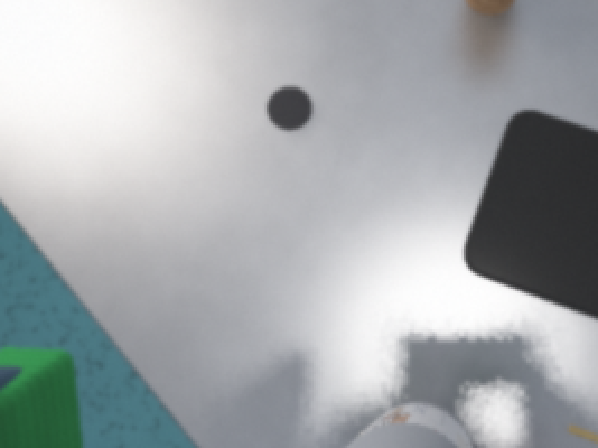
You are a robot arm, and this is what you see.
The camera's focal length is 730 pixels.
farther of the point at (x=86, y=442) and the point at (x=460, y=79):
point at (x=86, y=442)
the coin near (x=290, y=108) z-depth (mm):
316
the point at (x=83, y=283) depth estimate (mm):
324
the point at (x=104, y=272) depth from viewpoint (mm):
323
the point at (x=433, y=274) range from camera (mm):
293
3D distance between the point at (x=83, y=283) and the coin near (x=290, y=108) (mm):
110
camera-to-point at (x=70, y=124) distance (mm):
337
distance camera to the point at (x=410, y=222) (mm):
299
